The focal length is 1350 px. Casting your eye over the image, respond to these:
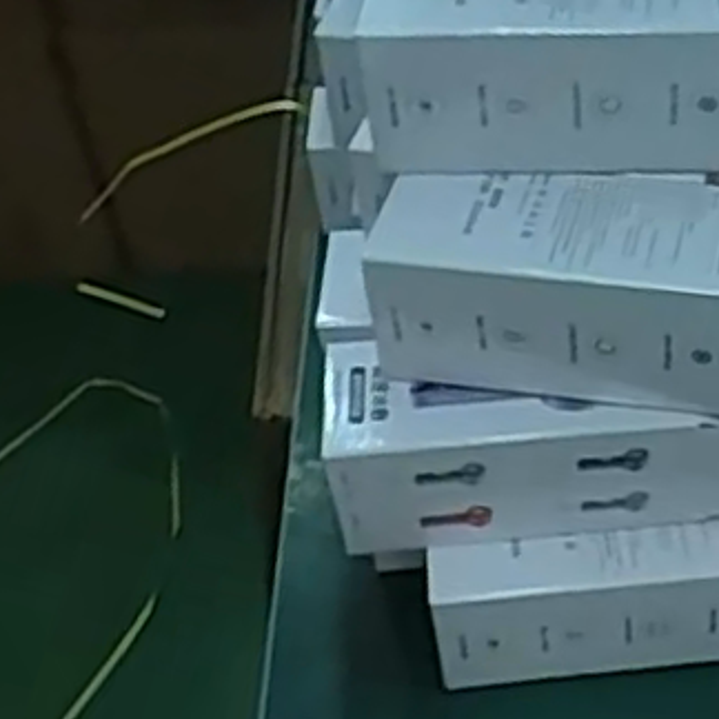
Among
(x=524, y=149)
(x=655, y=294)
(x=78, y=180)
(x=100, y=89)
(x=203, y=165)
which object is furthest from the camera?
(x=100, y=89)

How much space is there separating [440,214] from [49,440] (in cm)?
145.8

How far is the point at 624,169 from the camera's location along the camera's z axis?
571 mm

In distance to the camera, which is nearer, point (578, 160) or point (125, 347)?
point (578, 160)

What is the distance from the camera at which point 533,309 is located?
1.793 feet

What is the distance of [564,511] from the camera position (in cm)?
60.4

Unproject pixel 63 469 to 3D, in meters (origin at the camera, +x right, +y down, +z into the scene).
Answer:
(-0.412, 0.155, 1.939)

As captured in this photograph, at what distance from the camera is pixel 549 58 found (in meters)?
0.542

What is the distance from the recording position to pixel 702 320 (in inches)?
20.58

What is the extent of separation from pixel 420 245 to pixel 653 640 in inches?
8.46

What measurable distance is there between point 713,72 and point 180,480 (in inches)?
56.77

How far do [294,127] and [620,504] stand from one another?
50.7 centimetres

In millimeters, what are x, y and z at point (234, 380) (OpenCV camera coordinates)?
(-167, 29, 1853)

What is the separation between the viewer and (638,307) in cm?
52.9

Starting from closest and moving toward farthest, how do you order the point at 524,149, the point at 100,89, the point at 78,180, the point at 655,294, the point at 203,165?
the point at 655,294 → the point at 524,149 → the point at 203,165 → the point at 78,180 → the point at 100,89

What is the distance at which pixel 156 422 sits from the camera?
1901mm

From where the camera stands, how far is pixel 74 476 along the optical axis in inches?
76.38

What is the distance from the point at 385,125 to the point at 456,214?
0.048 m

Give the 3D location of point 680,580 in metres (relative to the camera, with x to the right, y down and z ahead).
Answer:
(0.142, 0.098, 0.585)

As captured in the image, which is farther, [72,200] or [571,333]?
[72,200]

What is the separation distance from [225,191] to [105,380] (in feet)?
1.229

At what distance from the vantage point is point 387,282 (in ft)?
1.857
